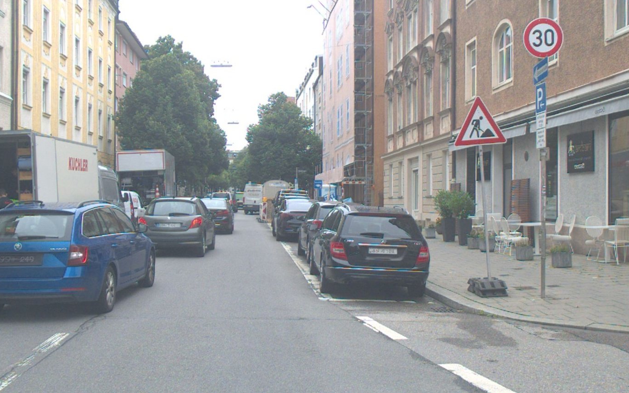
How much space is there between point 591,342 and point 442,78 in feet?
77.9

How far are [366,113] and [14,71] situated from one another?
70.4ft

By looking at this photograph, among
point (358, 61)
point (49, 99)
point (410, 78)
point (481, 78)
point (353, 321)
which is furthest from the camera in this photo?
point (358, 61)

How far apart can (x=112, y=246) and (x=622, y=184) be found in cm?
1192

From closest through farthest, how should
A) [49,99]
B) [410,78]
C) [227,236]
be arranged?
1. [227,236]
2. [410,78]
3. [49,99]

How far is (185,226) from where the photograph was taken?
1812 centimetres

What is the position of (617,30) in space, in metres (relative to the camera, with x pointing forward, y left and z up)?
(16.79, -6.78, 3.55)

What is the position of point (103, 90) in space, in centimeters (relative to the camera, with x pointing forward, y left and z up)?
(5676, 1630, 785)

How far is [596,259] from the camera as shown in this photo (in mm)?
16464

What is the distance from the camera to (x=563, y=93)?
19.2 meters

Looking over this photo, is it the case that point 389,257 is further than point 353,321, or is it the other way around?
point 389,257

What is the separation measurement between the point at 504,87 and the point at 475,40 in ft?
12.0

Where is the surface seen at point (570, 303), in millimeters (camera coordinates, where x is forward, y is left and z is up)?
(10899, -3711, -1485)

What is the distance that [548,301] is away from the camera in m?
11.0

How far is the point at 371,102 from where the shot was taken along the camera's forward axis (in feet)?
160

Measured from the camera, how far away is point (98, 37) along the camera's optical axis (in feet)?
180

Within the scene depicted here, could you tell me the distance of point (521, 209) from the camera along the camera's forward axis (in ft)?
72.1

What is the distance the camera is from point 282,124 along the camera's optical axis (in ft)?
240

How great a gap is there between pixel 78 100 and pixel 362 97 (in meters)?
19.5

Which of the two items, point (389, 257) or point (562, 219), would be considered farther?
point (562, 219)

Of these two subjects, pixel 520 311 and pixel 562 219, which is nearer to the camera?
pixel 520 311

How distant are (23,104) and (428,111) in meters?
20.0

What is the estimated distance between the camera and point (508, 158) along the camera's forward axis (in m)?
24.7
